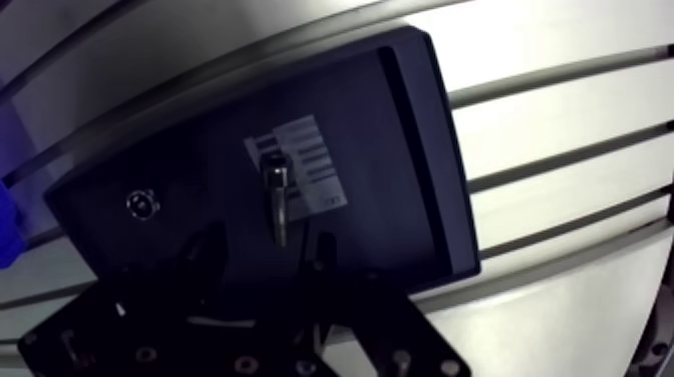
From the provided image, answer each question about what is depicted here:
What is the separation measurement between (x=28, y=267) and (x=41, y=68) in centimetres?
17.0

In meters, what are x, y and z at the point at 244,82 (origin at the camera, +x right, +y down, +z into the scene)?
(-0.040, -0.052, 0.164)

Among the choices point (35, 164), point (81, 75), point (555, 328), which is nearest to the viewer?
point (81, 75)

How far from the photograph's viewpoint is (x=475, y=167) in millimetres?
192

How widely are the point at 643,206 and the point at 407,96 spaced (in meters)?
0.199

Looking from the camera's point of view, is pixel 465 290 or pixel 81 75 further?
pixel 465 290

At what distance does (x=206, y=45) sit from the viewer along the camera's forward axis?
0.161 meters

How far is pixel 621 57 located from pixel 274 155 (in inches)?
7.90

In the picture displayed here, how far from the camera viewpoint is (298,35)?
164 mm

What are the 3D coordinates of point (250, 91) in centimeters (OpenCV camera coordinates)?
(-3.3, -4.3, 14.7)

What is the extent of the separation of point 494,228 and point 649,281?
0.522ft

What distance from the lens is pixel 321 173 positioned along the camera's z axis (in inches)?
7.34

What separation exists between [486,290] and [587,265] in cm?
7.4

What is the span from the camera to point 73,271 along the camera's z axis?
0.236 metres

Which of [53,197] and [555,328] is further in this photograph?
[555,328]

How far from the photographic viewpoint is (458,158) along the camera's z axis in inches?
6.16

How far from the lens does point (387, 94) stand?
16.7 centimetres

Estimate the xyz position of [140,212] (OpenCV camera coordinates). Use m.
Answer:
(-0.103, 0.007, 0.189)

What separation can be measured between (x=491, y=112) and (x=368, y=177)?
0.232ft

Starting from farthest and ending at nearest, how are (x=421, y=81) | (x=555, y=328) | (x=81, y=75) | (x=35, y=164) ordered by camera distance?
(x=555, y=328), (x=35, y=164), (x=81, y=75), (x=421, y=81)

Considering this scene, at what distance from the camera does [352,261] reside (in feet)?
0.700

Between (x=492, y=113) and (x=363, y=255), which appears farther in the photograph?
(x=363, y=255)

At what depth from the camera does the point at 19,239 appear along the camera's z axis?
0.665ft
